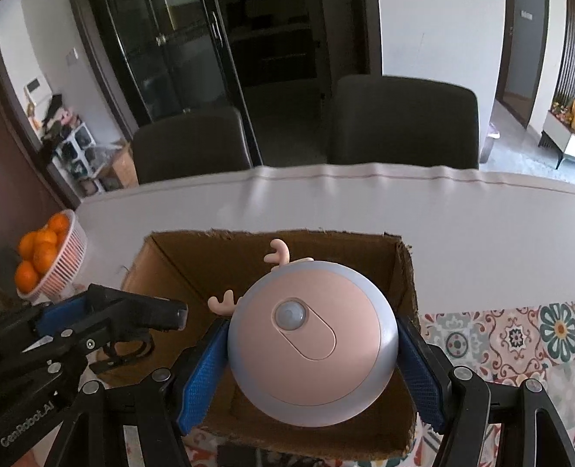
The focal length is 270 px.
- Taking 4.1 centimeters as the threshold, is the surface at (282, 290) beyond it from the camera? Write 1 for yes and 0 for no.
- 1
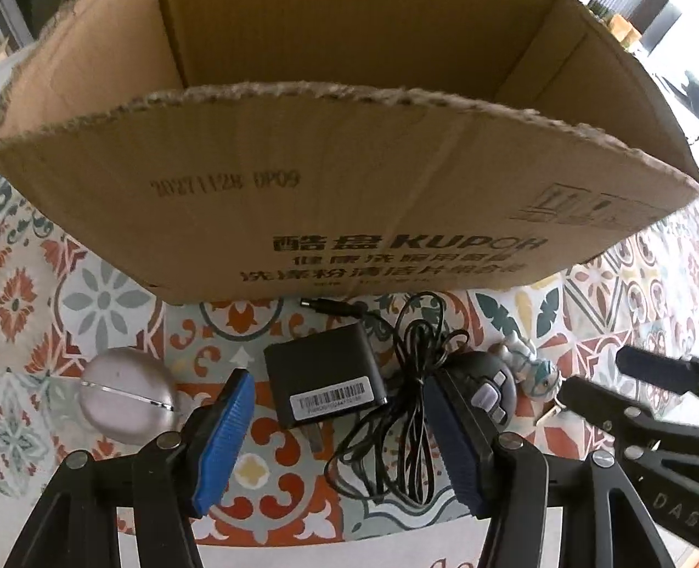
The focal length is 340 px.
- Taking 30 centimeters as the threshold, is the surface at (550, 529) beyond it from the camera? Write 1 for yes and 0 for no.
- 0
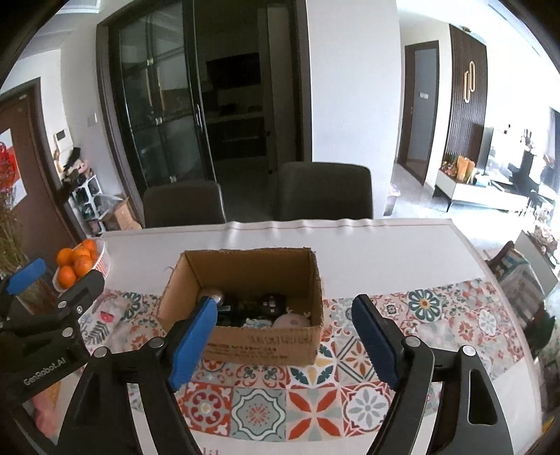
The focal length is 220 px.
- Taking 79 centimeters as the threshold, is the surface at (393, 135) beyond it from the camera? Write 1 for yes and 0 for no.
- 1
